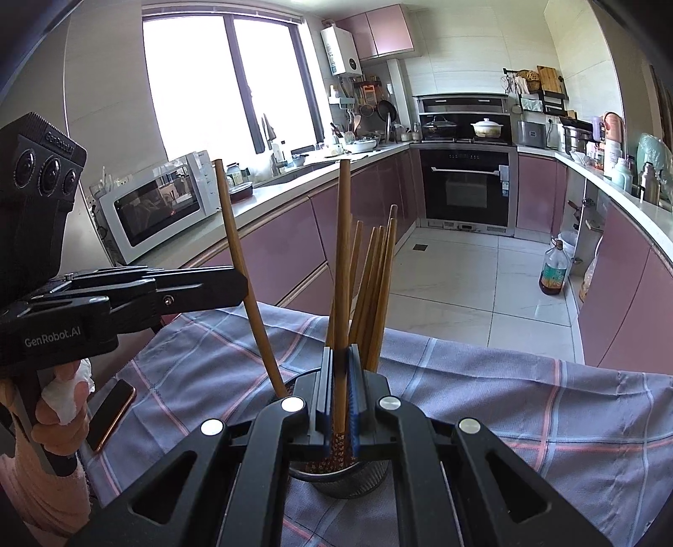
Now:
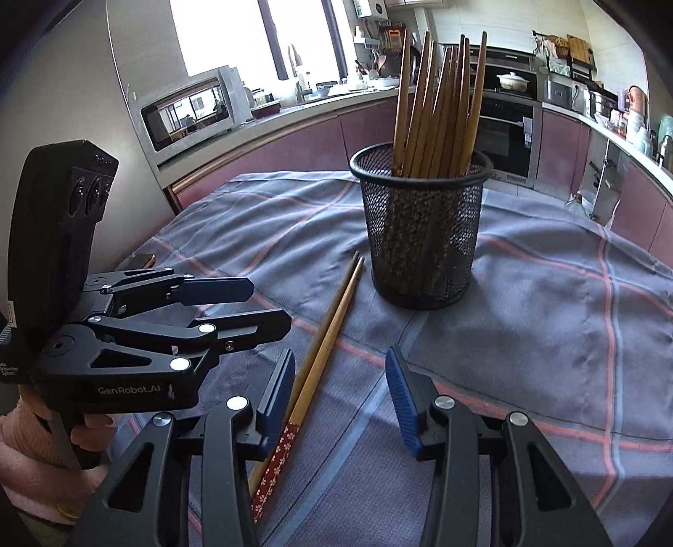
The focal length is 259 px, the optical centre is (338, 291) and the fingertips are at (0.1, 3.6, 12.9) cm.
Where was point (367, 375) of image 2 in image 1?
[297, 542]
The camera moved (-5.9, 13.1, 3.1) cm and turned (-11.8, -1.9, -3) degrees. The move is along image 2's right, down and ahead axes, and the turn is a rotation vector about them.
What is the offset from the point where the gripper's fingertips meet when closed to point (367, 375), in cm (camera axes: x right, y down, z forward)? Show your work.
Same point in image 1: (297, 542)
Lens distortion: too large to triangulate
Depth by eye: about 15.1 cm
Right of the camera: about 1.8 cm
Down from the camera: about 5.1 cm
Offset = (right, down, depth) - fingertips = (1.8, 5.1, 15.1) - (0.1, 3.6, 12.9) = (1.7, 1.5, 2.2) cm
Would the fingertips close on that exact spot? no
